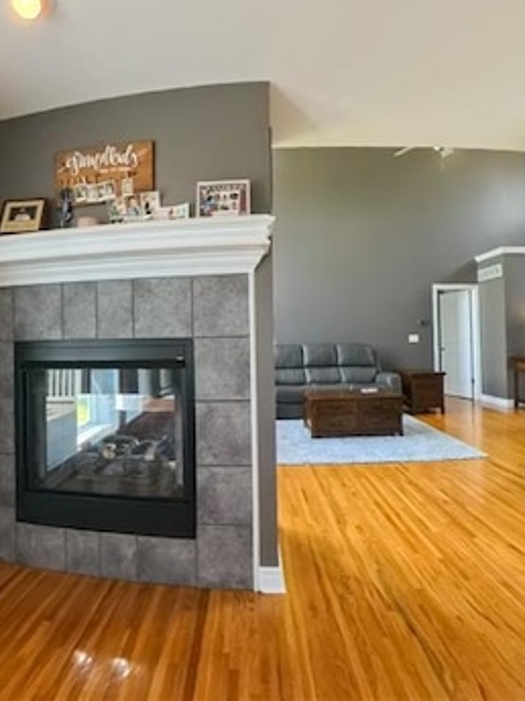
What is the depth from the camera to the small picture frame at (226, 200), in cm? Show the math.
Opposite edges: (196, 199), (250, 196)
True size parallel to the image plane ≈ 24.4 cm
Size in pixels = sqrt((250 - 196)^2 + (199 - 196)^2) = 54 px
Focal length ≈ 480 px
Distance = focal length * true size / size in pixels = 480 * 24.4 / 54 = 216.9 cm
